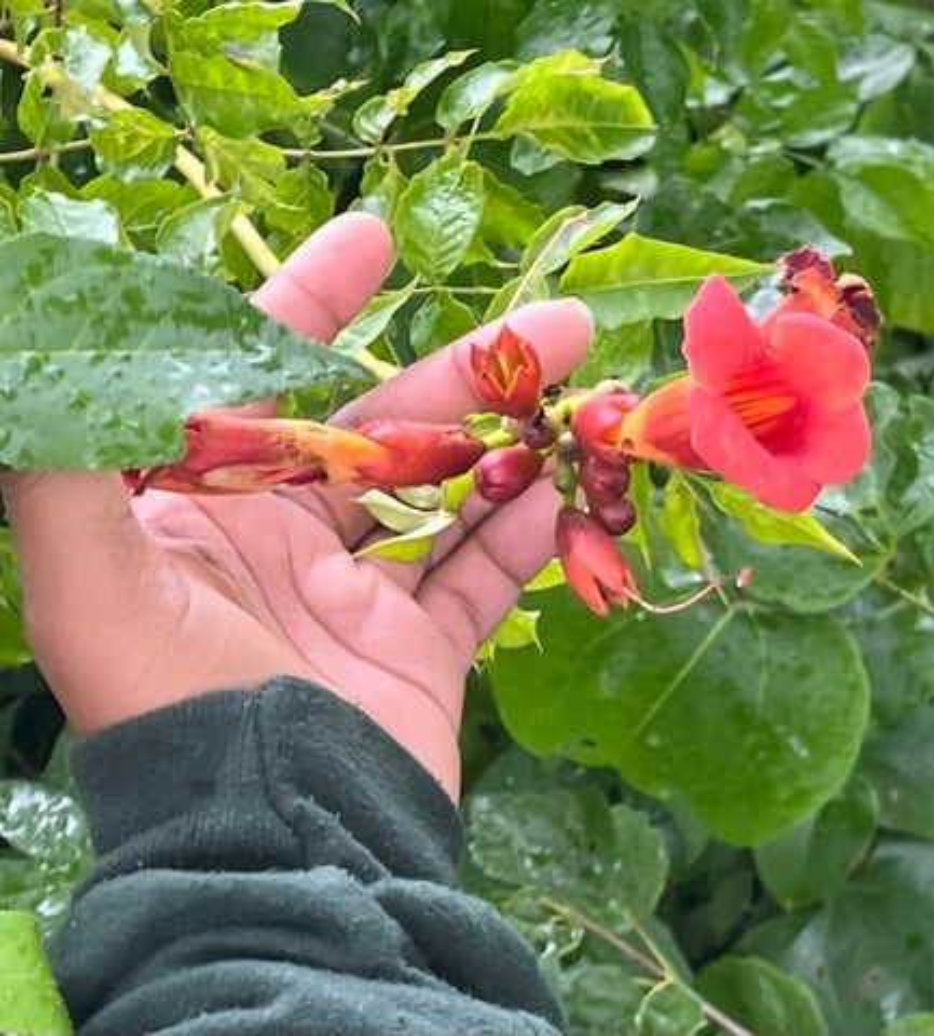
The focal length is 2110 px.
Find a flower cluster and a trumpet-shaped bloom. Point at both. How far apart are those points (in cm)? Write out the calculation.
Flower cluster: pixel (605, 430), depth ≈ 45.3 cm
Trumpet-shaped bloom: pixel (309, 456), depth ≈ 45.2 cm
Difference across the image ≈ 6.4 cm
Depth difference = 45.3 - 45.2 = 0.1 cm
Straight-line distance = √(difference across the image² + depth difference²) = √(6.4² + 0.1²) = 6.4 cm
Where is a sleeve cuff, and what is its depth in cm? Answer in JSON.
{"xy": [266, 788], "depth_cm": 47.5}
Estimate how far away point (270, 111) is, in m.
0.49
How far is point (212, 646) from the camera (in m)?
0.48
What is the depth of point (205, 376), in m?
0.40
